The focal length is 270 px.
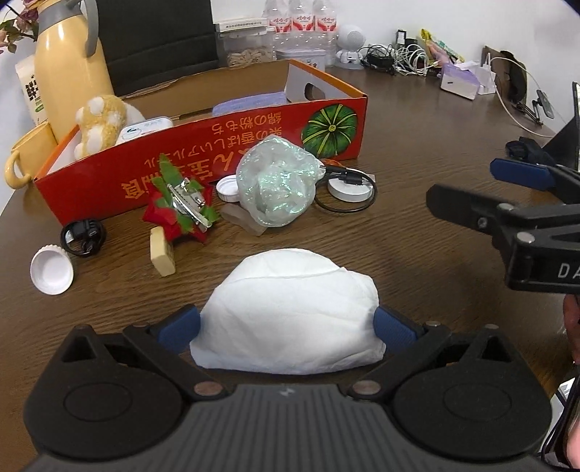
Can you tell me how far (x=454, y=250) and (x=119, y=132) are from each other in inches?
14.22

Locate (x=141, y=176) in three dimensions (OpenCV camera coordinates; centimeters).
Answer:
(-12.8, -5.8, 20.7)

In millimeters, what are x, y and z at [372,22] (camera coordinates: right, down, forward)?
(248, -651, 576)

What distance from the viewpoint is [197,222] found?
0.186 metres

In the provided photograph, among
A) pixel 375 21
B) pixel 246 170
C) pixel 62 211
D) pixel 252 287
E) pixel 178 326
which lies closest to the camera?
pixel 178 326

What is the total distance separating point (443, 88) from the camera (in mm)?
527

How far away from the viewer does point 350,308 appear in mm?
128

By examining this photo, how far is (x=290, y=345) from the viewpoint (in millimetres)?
121

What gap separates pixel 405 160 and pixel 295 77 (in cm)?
21.5

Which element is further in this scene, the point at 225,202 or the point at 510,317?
the point at 225,202

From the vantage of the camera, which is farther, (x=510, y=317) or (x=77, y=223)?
(x=77, y=223)

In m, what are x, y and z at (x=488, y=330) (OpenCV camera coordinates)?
(0.073, 0.032, 0.075)

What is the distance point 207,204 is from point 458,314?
0.198m

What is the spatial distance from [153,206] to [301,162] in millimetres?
109

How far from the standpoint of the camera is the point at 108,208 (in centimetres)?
21.5

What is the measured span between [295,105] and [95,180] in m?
0.186

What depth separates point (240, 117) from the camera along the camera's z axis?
201mm

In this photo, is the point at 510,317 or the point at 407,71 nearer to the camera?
the point at 510,317

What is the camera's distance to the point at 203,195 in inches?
7.94

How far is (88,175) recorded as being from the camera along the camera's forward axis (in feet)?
0.598

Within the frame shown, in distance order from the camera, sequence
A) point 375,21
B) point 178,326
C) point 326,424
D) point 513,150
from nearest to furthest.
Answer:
1. point 326,424
2. point 178,326
3. point 513,150
4. point 375,21

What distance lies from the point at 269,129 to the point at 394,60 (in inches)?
26.20

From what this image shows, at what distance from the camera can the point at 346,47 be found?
1.902 ft
